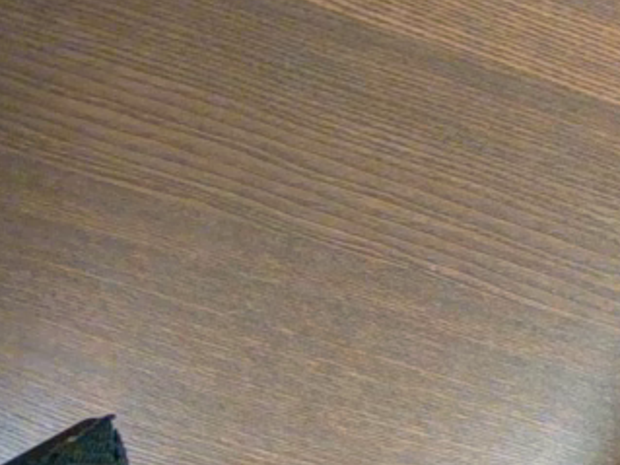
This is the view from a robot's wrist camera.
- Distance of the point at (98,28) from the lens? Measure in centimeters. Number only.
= 31.1
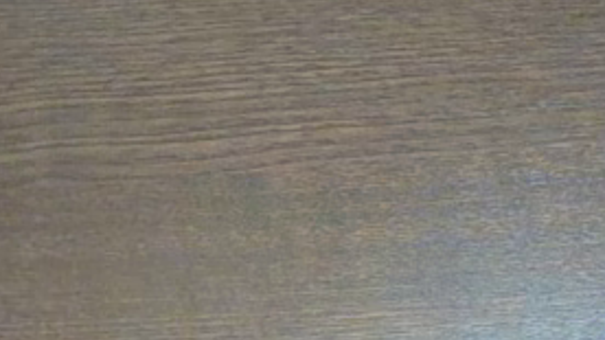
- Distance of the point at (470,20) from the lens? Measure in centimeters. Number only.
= 30.6
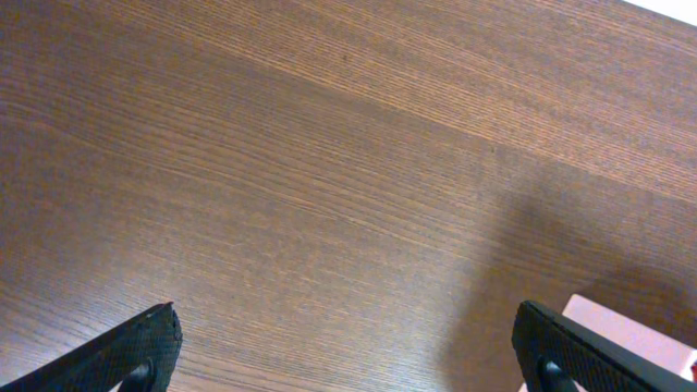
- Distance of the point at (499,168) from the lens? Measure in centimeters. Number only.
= 30.4
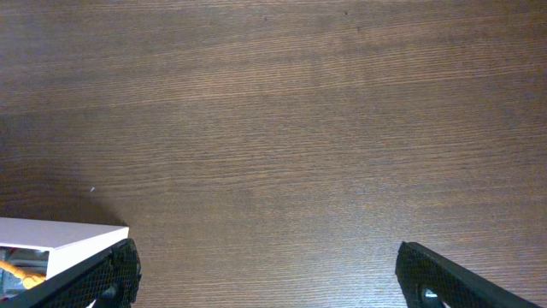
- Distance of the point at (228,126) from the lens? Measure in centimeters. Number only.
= 31.5
